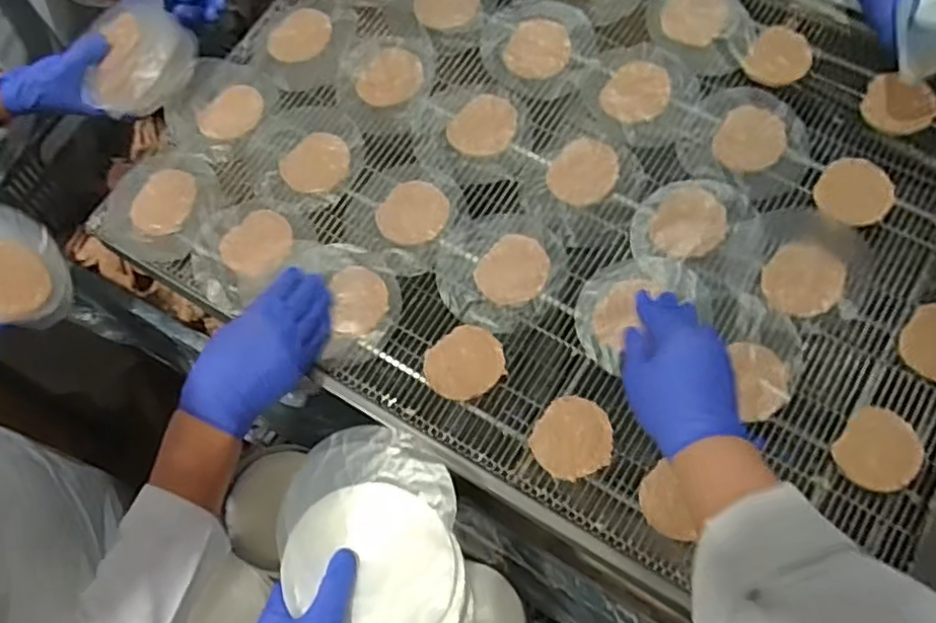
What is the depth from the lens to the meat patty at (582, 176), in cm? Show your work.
Opposite edges: (545, 173), (620, 173)
Actual size parallel to the image plane ≈ 7.4 cm
Size in the image = 620 - 545 = 75 px
Focal length ≈ 670 px
Depth = focal length · actual size / size in the image = 670 · 7.4 / 75 = 66.1 cm
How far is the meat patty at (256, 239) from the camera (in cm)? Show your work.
Opposite edges: (230, 270), (286, 217)
Actual size parallel to the image plane ≈ 7.5 cm
Size in the image = √((286 - 230)² + (270 - 217)²) = 77 px
Depth = focal length · actual size / size in the image = 670 · 7.5 / 77 = 65.3 cm
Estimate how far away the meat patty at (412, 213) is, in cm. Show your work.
Opposite edges: (374, 213), (451, 213)
Actual size parallel to the image plane ≈ 7.5 cm
Size in the image = 451 - 374 = 77 px
Depth = focal length · actual size / size in the image = 670 · 7.5 / 77 = 65.3 cm
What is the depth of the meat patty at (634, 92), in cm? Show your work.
Opposite edges: (599, 93), (671, 93)
Actual size parallel to the image plane ≈ 7.3 cm
Size in the image = 671 - 599 = 72 px
Depth = focal length · actual size / size in the image = 670 · 7.3 / 72 = 67.9 cm
